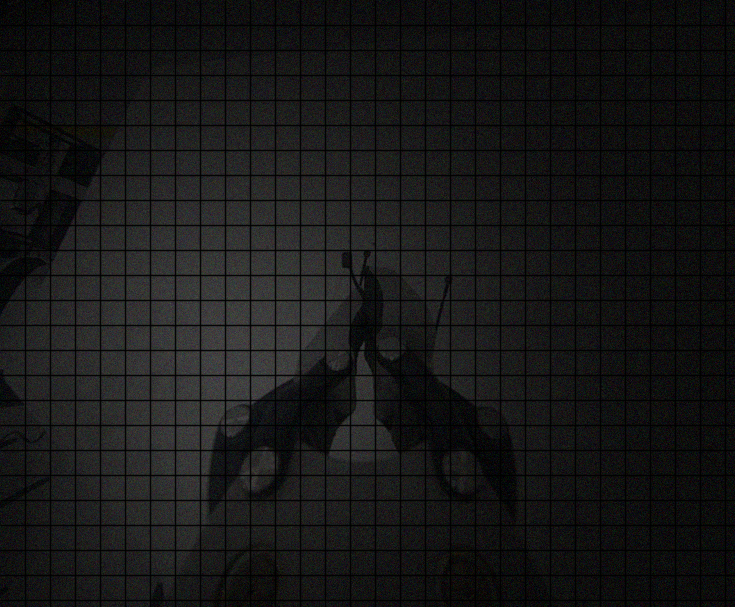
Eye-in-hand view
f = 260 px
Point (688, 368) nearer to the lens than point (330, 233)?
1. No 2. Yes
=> 2. Yes
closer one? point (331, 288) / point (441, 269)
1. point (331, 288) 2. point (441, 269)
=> 2. point (441, 269)
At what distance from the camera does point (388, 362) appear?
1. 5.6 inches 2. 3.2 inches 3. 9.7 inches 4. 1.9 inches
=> 2. 3.2 inches
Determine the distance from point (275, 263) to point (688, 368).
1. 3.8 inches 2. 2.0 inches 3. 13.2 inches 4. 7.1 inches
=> 3. 13.2 inches
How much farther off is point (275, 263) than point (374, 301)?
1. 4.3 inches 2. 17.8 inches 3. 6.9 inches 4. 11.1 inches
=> 3. 6.9 inches
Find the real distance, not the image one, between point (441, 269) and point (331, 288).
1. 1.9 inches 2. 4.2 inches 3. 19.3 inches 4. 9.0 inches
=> 2. 4.2 inches
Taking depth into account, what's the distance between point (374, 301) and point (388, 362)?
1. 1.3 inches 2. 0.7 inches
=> 1. 1.3 inches
